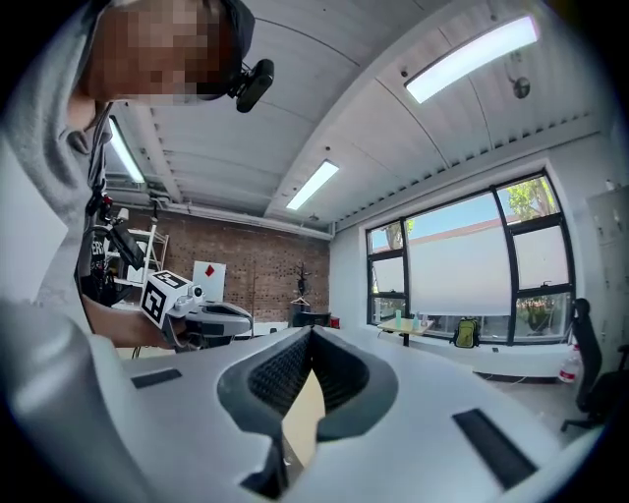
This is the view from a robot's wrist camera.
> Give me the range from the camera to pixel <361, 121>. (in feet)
4.1 feet.
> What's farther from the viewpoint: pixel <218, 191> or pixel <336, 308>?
Pixel <336, 308>.
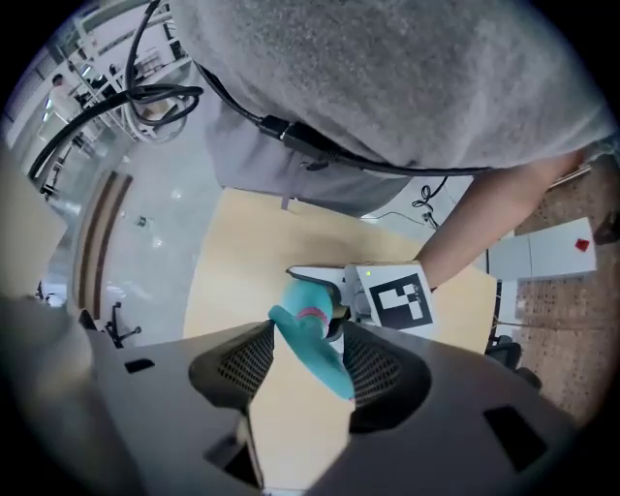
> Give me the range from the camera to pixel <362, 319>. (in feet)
0.6 feet.
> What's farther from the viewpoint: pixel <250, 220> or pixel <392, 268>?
Pixel <250, 220>.
